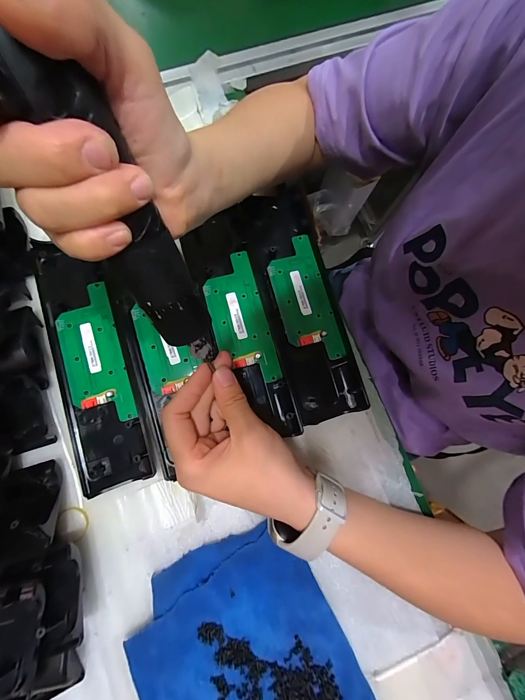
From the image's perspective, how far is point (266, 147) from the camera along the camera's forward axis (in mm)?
230

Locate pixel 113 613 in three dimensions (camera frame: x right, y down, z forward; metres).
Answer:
(-0.130, 0.229, 0.255)

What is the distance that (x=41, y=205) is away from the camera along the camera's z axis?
112 mm

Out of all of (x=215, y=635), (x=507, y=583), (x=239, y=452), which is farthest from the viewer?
(x=215, y=635)

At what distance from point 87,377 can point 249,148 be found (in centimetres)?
24.1

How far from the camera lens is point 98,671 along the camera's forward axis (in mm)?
247

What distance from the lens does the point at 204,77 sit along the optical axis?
0.348m

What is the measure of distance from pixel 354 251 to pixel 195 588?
1204mm

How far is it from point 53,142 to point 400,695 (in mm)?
446

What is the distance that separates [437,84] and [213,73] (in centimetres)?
27.3

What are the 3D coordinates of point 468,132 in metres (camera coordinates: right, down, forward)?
(0.145, -0.154, 0.208)

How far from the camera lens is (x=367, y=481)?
28.5 cm

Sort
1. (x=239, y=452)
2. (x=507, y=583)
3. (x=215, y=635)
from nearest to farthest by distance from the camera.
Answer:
(x=239, y=452)
(x=507, y=583)
(x=215, y=635)

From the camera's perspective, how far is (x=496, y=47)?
0.177m

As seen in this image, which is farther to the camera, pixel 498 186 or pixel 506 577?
pixel 506 577

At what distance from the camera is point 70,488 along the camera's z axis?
268 mm

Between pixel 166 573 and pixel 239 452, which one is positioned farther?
pixel 166 573

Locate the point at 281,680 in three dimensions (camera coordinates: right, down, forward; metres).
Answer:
(0.016, 0.284, 0.252)

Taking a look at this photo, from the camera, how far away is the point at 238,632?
255mm

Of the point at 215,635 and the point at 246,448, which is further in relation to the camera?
the point at 215,635

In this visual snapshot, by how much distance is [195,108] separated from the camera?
0.342 metres

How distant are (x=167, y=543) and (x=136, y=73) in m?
0.324

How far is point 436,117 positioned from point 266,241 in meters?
0.170
